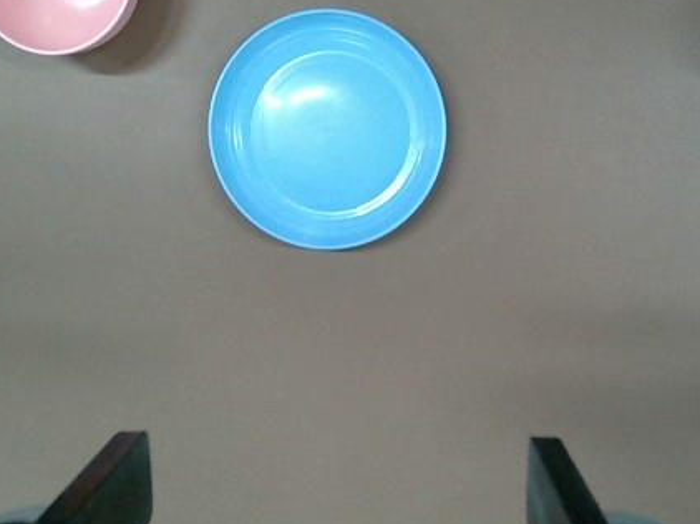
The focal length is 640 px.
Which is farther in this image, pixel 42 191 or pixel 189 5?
pixel 42 191

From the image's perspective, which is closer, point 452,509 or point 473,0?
point 473,0

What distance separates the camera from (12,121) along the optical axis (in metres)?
0.58

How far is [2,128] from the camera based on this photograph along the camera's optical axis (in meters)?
0.58

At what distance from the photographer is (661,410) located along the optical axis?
56.1 centimetres

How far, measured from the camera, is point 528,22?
1.711 ft

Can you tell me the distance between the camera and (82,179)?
583 mm

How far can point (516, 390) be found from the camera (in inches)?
22.50

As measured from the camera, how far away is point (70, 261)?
1.954 ft

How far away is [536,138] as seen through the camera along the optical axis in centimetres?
53.6

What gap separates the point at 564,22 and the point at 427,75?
0.13 m

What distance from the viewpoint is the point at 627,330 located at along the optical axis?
1.814 ft

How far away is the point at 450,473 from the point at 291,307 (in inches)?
8.20

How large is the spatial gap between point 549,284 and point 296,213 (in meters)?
0.23

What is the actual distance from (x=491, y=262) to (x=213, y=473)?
1.053ft

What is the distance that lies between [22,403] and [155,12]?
14.95 inches

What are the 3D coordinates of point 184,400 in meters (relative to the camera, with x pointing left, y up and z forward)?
(0.150, -0.126, 0.605)

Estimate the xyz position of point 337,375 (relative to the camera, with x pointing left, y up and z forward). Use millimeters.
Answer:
(10, -101, 586)

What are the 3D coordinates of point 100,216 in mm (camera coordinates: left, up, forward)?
(223, 42, 586)

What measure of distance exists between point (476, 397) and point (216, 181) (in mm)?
300

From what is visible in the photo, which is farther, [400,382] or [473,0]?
[400,382]
